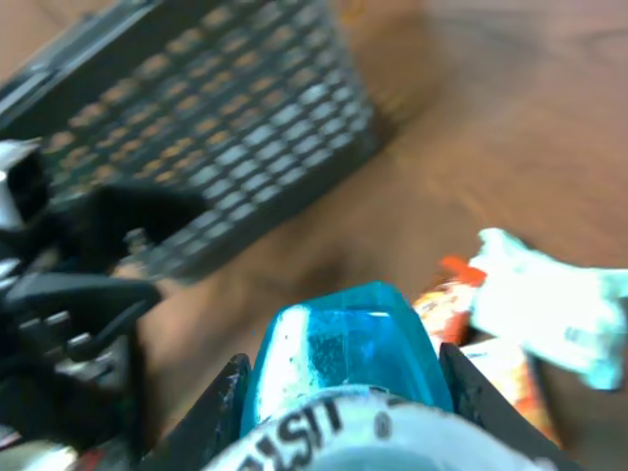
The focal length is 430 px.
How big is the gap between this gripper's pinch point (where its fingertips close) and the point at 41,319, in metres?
0.23

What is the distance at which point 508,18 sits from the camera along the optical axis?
0.56 metres

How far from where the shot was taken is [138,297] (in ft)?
0.84

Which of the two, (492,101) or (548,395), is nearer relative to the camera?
(548,395)

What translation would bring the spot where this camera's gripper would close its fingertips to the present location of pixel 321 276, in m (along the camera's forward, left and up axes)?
(0.349, -0.004, -0.008)

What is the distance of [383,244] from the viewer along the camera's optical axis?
426 millimetres

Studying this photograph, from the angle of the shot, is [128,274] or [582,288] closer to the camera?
[582,288]

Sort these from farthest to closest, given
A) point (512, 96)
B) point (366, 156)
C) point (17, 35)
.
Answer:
point (17, 35), point (366, 156), point (512, 96)

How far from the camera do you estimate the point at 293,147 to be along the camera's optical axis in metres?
0.47

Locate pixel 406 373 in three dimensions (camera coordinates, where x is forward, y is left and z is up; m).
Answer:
(0.074, -0.016, -0.024)

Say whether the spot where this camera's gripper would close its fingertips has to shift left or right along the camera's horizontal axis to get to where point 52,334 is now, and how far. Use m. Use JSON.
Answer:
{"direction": "left", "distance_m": 0.160}

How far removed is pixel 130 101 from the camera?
38.1cm

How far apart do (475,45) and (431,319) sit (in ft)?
1.41

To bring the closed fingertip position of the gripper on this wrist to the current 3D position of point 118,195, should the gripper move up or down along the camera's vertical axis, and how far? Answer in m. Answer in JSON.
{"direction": "up", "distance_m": 0.065}

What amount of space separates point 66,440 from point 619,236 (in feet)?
1.60

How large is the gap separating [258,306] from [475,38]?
46.3 cm

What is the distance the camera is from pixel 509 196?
0.38 m

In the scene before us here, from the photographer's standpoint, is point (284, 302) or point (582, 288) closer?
point (582, 288)

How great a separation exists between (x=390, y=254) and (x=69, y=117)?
0.31 meters

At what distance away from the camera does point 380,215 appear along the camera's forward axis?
0.46 metres

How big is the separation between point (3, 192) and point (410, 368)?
270 mm

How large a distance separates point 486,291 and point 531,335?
0.136 ft

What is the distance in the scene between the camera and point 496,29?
22.02 inches

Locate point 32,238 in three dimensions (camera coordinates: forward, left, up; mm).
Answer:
(280, 181, -2)

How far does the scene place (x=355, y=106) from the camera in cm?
47.7

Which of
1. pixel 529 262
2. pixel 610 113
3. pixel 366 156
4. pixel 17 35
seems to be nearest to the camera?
pixel 529 262

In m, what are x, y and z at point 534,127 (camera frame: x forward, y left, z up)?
(0.415, -0.222, 0.109)
